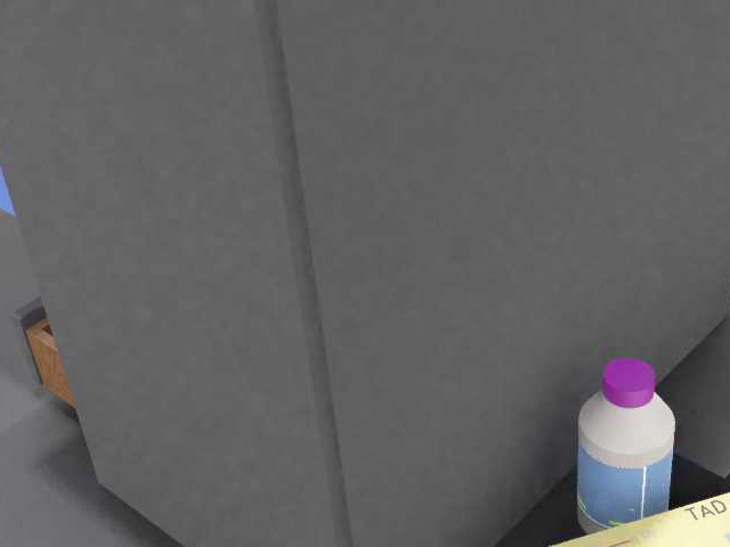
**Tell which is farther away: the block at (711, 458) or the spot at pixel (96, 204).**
the block at (711, 458)

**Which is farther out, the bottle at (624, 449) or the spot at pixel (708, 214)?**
the spot at pixel (708, 214)

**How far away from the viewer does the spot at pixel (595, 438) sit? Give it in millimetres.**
743mm

